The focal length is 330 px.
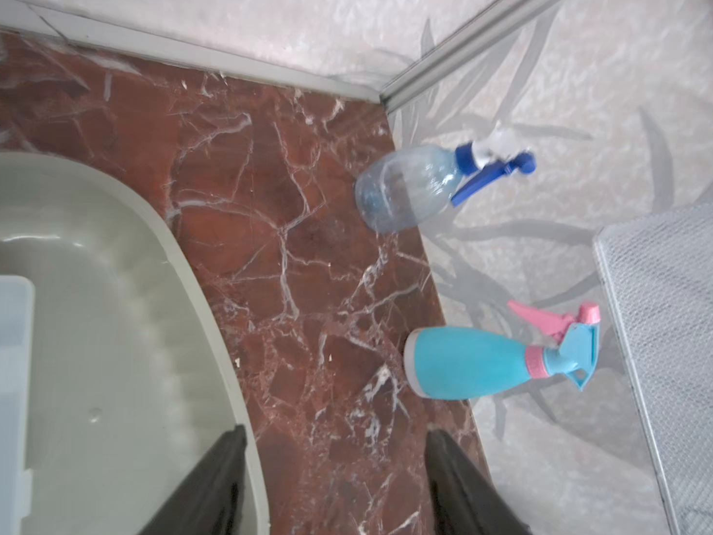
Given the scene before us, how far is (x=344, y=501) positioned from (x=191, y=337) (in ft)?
0.741

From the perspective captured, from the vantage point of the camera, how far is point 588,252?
46.5 cm

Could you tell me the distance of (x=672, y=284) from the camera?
0.417m

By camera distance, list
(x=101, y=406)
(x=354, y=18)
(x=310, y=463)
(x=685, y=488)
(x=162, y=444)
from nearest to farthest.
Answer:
1. (x=101, y=406)
2. (x=162, y=444)
3. (x=310, y=463)
4. (x=354, y=18)
5. (x=685, y=488)

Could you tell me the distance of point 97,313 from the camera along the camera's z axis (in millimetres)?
192

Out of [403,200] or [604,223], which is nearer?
[403,200]

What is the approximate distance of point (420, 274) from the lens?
0.496 meters

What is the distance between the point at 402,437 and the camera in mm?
395

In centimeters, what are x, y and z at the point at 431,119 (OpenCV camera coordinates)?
(11.9, -22.7, 54.0)

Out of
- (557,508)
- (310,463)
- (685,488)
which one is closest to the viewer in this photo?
(310,463)

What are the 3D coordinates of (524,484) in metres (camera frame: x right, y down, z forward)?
(0.287, 0.350, 0.591)

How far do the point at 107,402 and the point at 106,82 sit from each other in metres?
0.205

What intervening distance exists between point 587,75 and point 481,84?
0.125 meters

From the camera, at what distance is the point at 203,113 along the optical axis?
0.273 meters

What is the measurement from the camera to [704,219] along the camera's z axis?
1.278ft

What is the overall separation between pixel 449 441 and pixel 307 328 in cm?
24.2

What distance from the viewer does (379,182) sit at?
1.283ft

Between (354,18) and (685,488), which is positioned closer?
(354,18)

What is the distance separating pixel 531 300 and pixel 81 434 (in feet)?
1.789

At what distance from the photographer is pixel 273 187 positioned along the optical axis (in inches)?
12.48

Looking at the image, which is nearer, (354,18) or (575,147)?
(354,18)

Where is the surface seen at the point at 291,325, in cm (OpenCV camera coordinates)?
(-6.2, 5.0, 30.4)

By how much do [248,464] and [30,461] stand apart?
0.112m
